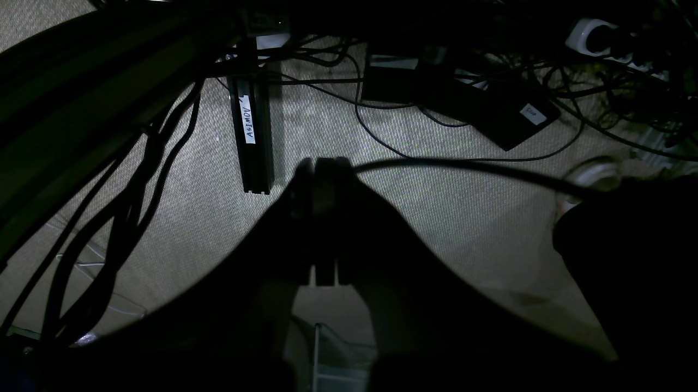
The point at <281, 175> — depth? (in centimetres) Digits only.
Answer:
59.7
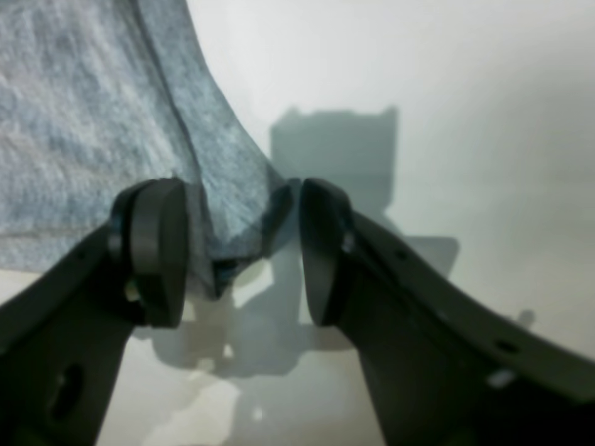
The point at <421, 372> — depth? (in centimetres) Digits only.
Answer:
6.5
